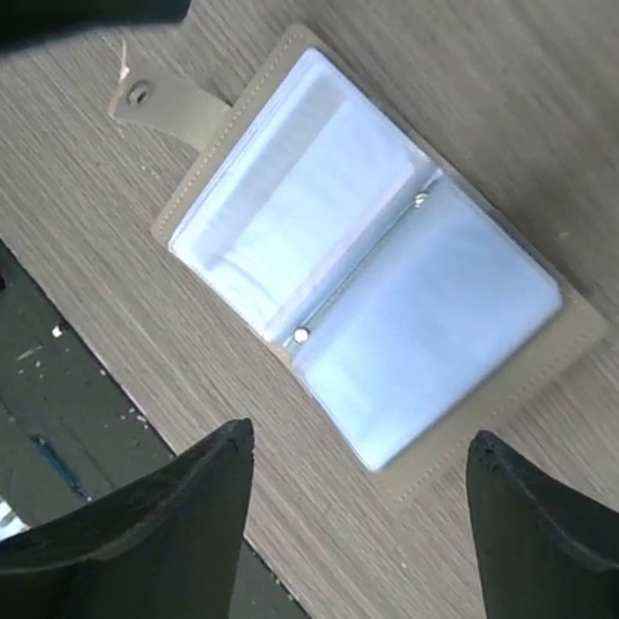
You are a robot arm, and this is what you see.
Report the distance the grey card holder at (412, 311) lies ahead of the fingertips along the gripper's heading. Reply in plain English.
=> About 7.3cm along the axis.
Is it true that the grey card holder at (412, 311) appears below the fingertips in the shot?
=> No.
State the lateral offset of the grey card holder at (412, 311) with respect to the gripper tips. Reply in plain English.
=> 1.8cm to the right, roughly.
